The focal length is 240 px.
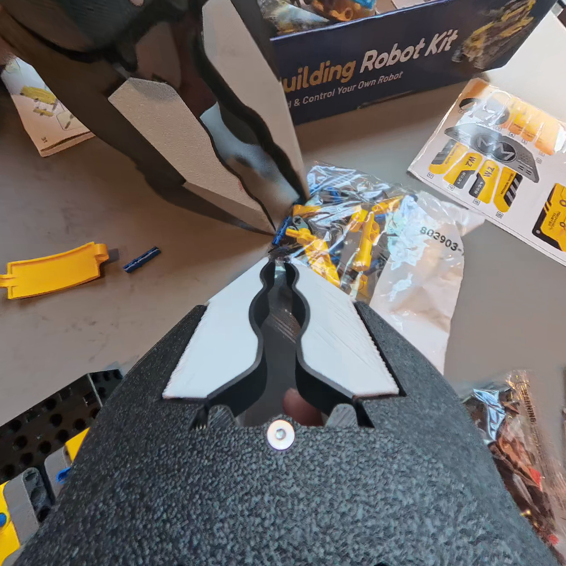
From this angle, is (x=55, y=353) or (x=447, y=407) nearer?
(x=447, y=407)

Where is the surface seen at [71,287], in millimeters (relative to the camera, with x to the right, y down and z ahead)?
(-136, 3, 152)

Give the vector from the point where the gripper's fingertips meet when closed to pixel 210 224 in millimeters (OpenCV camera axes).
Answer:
(-51, -28, 15)

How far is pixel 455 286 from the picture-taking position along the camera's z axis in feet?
0.463

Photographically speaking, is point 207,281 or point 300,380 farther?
point 207,281

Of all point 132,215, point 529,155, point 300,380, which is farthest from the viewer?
point 529,155

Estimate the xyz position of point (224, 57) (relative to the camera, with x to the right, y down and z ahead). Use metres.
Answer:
(-0.027, -0.105, 0.110)

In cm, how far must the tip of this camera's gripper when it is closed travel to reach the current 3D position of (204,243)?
5.7

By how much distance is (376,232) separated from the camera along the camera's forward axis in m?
0.144

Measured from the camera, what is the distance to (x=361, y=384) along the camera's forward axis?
67 mm

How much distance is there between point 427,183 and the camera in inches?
7.16

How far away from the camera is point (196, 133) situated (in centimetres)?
11.5

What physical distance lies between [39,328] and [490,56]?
384 millimetres

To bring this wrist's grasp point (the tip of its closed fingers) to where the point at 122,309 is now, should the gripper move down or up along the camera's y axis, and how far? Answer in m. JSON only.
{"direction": "down", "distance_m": 0.031}

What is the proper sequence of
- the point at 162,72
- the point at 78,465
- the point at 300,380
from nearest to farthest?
the point at 78,465 → the point at 300,380 → the point at 162,72

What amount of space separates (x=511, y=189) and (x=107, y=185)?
11.91 inches

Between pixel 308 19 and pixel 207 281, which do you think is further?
pixel 308 19

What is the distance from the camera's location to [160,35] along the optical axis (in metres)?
0.110

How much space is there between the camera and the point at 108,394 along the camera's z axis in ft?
0.396

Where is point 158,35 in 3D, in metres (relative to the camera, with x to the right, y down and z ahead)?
(-0.058, -0.115, 0.110)

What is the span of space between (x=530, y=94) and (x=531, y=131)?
0.042 m

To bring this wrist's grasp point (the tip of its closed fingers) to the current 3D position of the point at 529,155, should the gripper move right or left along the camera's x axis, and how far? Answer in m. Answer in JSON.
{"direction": "right", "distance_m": 0.200}

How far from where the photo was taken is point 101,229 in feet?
0.536

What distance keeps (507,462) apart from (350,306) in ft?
0.417

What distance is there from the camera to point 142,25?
0.097 meters

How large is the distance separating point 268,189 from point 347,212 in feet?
0.202

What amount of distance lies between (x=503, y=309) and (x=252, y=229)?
17.7 centimetres
